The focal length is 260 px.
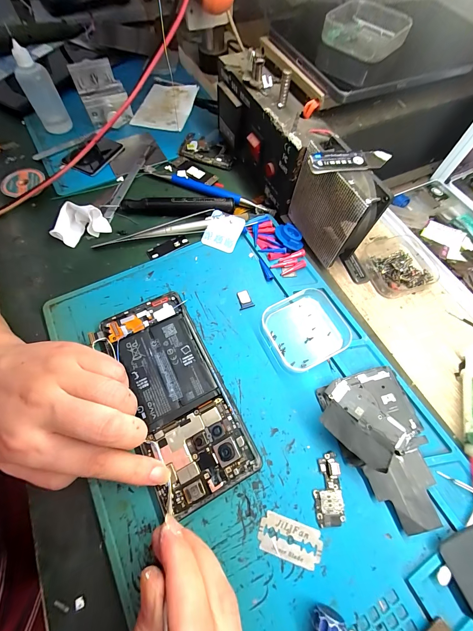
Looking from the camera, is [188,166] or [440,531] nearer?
[440,531]

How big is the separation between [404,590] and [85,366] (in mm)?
251

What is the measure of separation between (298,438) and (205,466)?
0.237ft

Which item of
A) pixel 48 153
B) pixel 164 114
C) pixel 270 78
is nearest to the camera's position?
pixel 270 78

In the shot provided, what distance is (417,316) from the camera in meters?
0.25

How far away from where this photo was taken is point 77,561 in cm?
16.8

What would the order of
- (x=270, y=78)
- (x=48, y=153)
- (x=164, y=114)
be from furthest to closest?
1. (x=164, y=114)
2. (x=48, y=153)
3. (x=270, y=78)

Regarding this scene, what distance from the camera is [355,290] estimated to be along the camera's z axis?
0.26 meters

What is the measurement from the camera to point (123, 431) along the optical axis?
0.16 m

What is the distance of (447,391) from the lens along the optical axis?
223mm

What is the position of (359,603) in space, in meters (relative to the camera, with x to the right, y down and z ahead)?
(0.077, 0.179, 0.161)

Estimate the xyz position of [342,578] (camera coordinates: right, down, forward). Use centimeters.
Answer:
(6.8, 16.9, 16.6)

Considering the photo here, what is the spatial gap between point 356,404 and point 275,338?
0.08 meters

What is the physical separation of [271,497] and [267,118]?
1.027 feet

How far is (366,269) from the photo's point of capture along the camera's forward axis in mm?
270

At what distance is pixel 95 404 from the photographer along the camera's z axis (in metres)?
0.16

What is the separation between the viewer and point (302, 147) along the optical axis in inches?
8.57

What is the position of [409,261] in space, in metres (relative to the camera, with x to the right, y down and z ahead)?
(0.171, -0.053, 0.256)

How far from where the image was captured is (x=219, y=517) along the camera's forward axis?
17.9 centimetres

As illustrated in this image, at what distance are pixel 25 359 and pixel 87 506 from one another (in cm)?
10.9

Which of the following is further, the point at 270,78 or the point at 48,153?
the point at 48,153

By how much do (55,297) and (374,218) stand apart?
11.41 inches

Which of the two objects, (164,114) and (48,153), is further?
(164,114)
